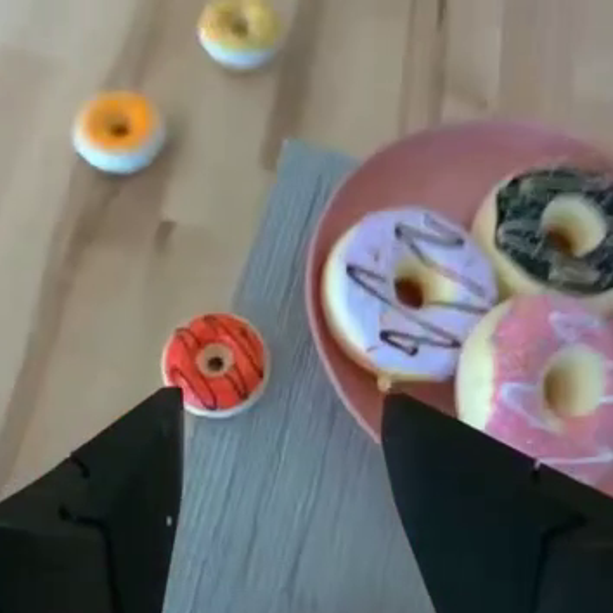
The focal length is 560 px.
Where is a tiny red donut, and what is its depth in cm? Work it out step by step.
Position in the image: (213, 354)
Edges: (214, 314), (214, 416)
Size in the image = 416 - 314 = 102 px
Actual size ~ 5.4 cm
Depth = focal length * actual size / size in the image = 560 * 5.4 / 102 = 29.6 cm
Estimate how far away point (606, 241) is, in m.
0.293
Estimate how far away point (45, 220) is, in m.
0.372
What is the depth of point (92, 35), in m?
0.453
